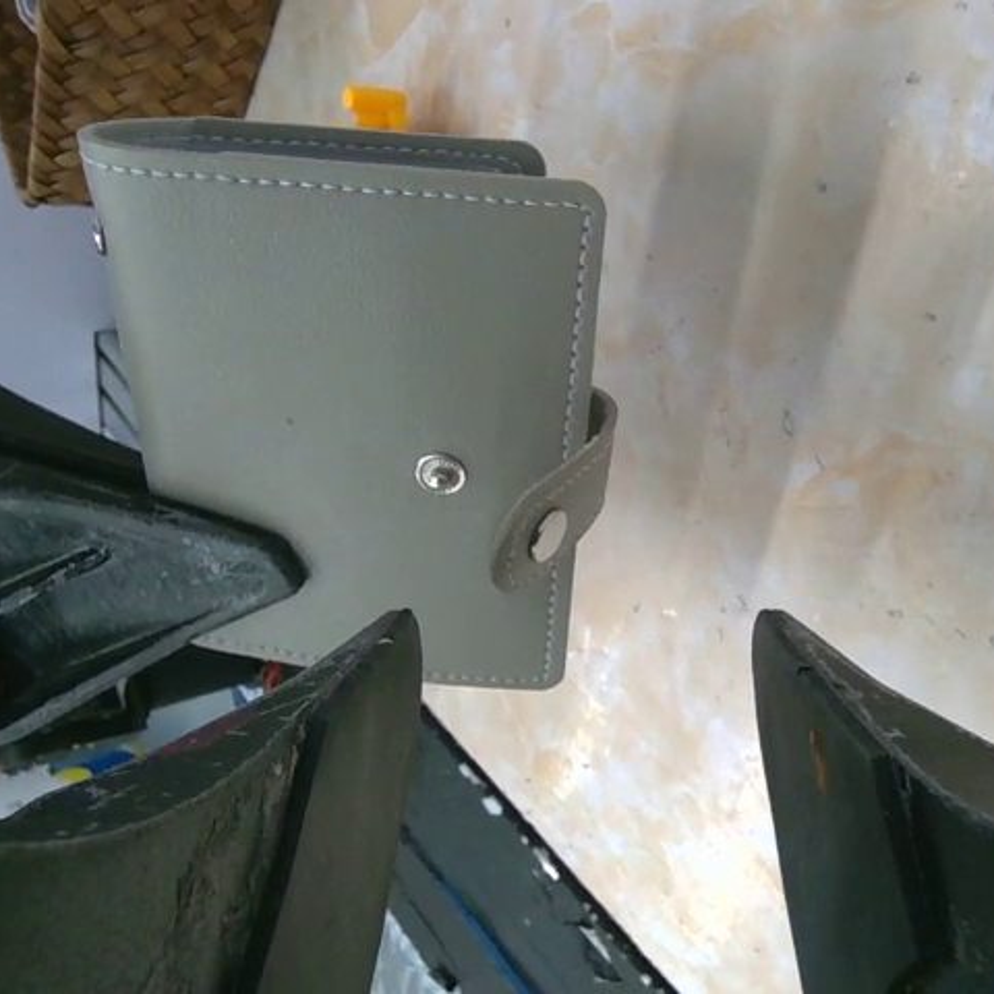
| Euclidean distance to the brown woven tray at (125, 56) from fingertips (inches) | 12.5 |
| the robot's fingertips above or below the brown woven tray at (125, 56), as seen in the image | below |
